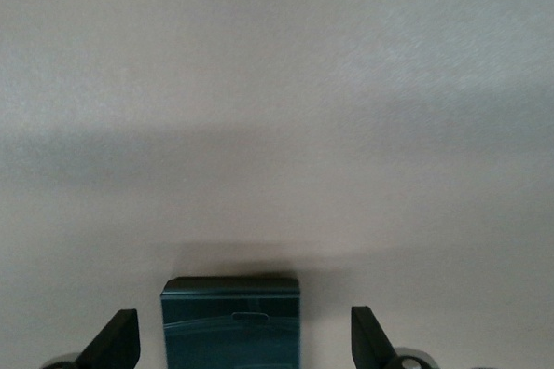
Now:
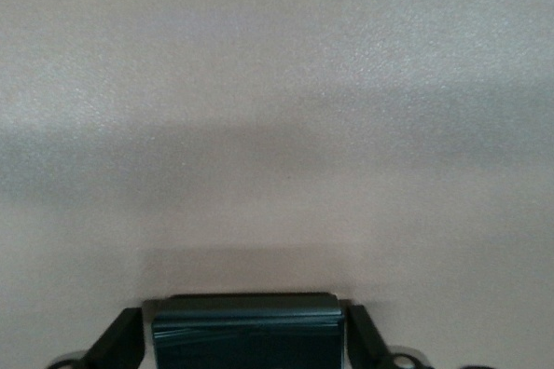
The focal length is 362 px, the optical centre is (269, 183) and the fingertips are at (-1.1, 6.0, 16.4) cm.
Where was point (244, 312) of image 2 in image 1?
[234, 290]
